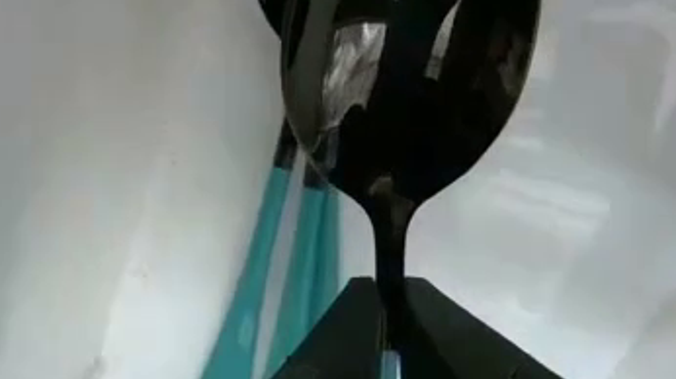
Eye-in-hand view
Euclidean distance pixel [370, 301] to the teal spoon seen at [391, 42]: 4 centimetres.
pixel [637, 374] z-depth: 16 centimetres.
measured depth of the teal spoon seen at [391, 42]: 10 centimetres.
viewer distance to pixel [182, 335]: 17 centimetres.
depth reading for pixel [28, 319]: 17 centimetres.
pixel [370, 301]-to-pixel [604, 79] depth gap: 4 centimetres.
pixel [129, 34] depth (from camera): 14 centimetres.
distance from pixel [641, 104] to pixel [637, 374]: 7 centimetres.
